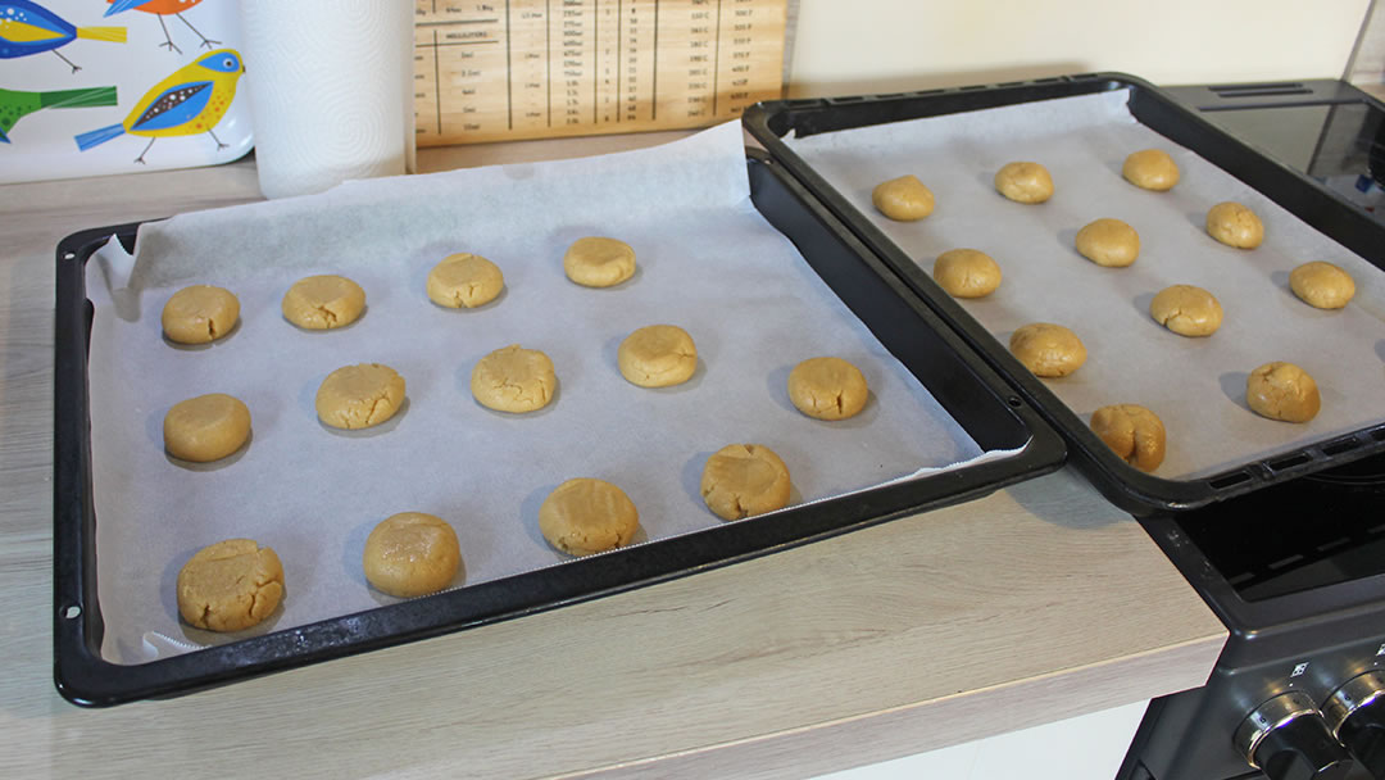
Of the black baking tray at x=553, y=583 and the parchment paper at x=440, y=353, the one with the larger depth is the parchment paper.
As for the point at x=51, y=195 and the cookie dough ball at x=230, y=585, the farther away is the point at x=51, y=195.
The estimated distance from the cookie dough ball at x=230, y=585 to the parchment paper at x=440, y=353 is 21 cm.
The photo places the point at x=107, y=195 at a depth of 89 cm.
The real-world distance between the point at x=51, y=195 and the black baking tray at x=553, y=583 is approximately 45 cm.
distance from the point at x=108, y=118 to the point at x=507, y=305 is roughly 27 cm
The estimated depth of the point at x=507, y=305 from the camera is 84 cm.
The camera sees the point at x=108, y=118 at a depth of 89 cm.
